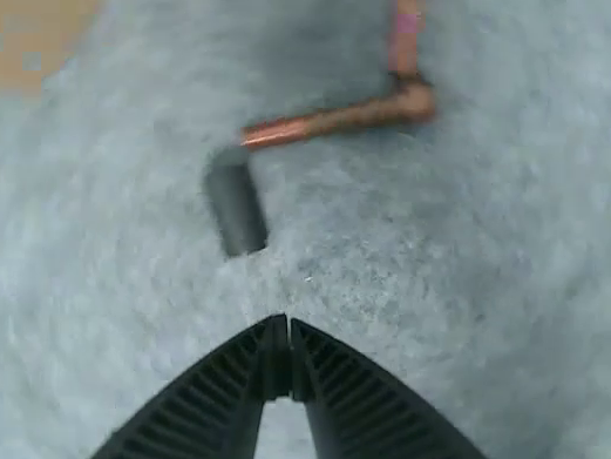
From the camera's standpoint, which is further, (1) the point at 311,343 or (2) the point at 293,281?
(2) the point at 293,281

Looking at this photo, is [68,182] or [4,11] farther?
[68,182]

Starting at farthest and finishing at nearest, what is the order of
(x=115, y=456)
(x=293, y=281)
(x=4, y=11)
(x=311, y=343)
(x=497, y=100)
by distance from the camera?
(x=293, y=281) > (x=497, y=100) > (x=4, y=11) > (x=311, y=343) > (x=115, y=456)

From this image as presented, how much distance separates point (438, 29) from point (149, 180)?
5.08 inches

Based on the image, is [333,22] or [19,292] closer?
[333,22]

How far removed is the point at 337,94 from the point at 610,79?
0.10 metres

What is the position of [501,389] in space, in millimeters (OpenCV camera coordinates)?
(80, 65, 213)

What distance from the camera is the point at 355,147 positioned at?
209 mm

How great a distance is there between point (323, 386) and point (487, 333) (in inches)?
5.13

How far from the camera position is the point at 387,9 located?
0.660 feet

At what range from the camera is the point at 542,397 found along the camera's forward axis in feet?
0.69

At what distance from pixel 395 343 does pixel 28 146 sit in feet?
0.57

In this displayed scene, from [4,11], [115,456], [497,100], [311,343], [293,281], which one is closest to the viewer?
[115,456]

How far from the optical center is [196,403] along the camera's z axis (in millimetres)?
96

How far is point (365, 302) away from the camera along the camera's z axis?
0.22m

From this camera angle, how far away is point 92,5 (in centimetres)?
21.4

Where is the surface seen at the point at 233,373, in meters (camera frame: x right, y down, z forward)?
(-0.015, 0.029, 0.108)

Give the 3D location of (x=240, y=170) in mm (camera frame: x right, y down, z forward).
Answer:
(-25, -22, 204)

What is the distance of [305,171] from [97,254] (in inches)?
3.82

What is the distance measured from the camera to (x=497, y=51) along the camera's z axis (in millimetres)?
197

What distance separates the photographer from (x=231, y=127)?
8.48 inches

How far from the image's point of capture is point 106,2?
217 mm

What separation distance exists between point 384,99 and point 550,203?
0.07 meters
